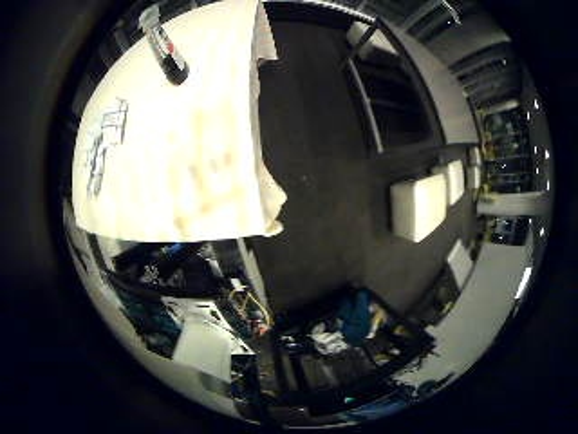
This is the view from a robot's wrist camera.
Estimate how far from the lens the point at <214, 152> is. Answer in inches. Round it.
8 inches.

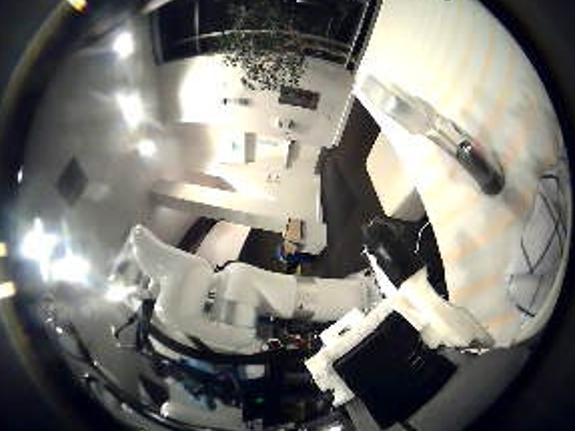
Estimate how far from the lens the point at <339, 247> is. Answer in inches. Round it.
84 inches.

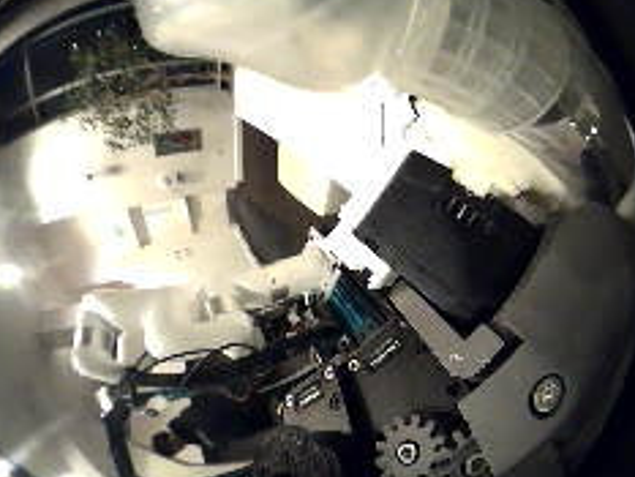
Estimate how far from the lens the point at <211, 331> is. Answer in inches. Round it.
12 inches.

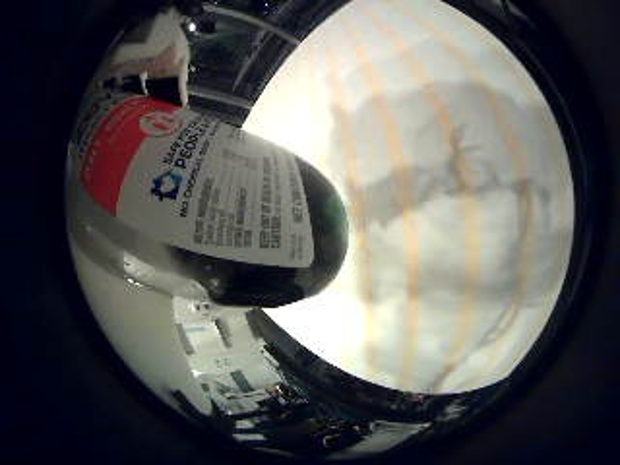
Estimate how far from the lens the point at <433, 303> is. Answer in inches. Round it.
4 inches.

